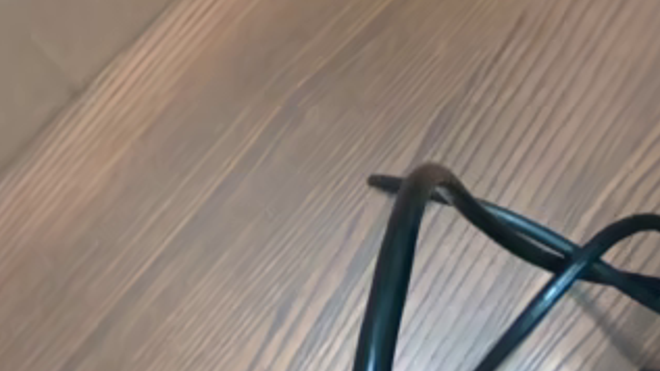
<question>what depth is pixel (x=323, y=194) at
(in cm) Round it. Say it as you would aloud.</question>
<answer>forty-six centimetres</answer>
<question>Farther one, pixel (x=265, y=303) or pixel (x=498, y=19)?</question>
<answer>pixel (x=498, y=19)</answer>
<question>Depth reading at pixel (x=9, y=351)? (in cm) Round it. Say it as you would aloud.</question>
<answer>forty-five centimetres</answer>
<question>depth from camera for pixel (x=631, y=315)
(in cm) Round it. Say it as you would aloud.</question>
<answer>thirty-seven centimetres</answer>
